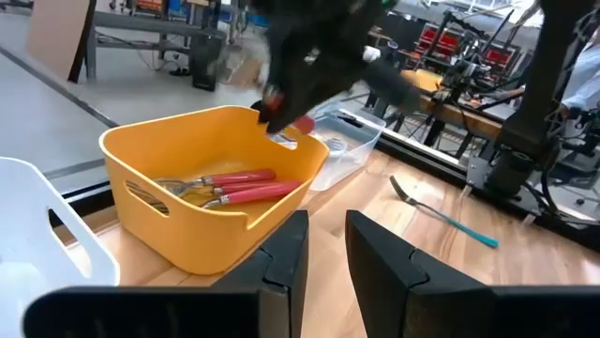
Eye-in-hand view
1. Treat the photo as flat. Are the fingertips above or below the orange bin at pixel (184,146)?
In the photo, the fingertips are below the orange bin at pixel (184,146).
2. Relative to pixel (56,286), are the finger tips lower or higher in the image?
The finger tips are higher in the image.
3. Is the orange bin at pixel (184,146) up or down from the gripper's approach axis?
You'd move down.
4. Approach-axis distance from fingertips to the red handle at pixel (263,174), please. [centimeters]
Roughly 25.7 cm ahead of the tips.
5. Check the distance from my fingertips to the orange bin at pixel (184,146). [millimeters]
approx 263 mm
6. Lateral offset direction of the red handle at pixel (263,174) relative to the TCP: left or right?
Left, that's it.
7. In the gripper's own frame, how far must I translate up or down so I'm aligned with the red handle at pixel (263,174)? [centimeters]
Move the gripper 7.7 cm down.
